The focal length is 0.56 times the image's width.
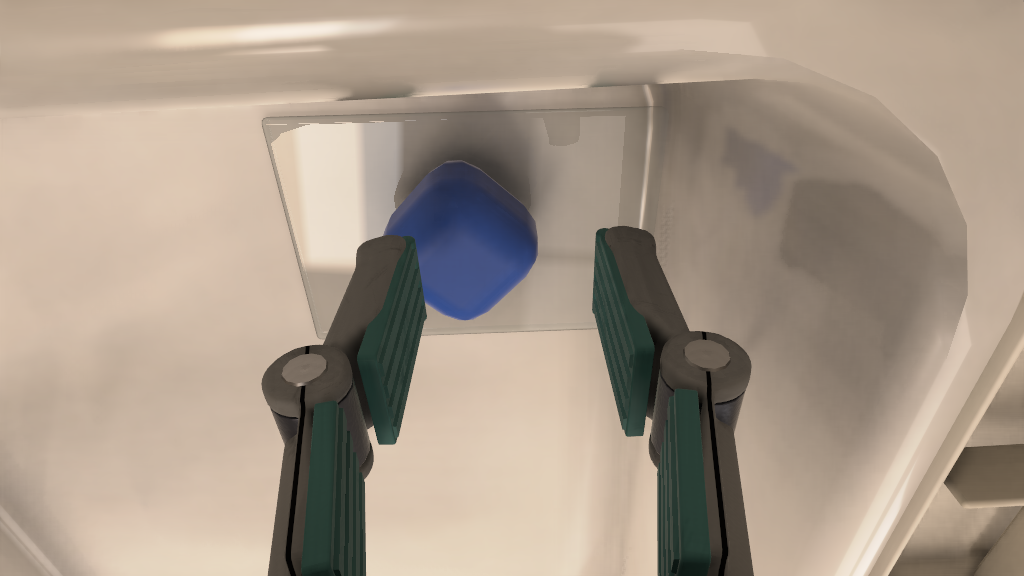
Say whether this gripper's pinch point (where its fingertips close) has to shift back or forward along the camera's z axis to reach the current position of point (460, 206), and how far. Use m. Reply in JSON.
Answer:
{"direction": "forward", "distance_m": 0.029}

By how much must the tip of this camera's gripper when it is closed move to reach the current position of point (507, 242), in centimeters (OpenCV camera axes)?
(0.0, -1.7, 3.5)

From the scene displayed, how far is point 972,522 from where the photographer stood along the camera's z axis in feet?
0.933

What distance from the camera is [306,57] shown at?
6.4 cm

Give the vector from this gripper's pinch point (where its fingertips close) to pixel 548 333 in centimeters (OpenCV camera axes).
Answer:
(1.6, 1.4, 10.1)

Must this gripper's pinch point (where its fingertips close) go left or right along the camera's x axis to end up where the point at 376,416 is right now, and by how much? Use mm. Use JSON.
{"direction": "left", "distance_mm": 25}

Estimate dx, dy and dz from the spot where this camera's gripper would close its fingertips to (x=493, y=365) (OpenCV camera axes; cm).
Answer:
(-0.7, 2.8, 11.0)

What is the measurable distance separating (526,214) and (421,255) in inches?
1.41

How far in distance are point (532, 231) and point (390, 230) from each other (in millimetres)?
43

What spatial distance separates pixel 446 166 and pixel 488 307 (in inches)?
1.79

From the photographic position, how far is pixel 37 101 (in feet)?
0.225

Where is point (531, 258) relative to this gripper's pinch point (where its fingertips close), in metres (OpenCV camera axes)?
(0.007, -0.013, 0.041)

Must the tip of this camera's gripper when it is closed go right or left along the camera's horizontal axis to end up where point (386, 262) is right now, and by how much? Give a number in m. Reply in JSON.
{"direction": "left", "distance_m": 0.027}

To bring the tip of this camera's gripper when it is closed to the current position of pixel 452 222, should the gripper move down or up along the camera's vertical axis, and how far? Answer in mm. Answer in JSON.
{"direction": "up", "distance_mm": 23}

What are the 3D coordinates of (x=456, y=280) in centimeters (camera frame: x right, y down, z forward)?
(-1.7, -0.2, 17.5)

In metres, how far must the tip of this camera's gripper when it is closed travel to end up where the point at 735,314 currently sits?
0.064

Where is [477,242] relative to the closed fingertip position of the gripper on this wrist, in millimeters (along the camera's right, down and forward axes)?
(-9, -17, 33)

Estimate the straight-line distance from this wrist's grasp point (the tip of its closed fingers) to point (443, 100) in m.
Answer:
0.080

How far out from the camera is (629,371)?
4.35 inches

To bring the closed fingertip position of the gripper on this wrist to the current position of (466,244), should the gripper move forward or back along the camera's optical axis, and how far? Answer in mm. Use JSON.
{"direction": "forward", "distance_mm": 32}
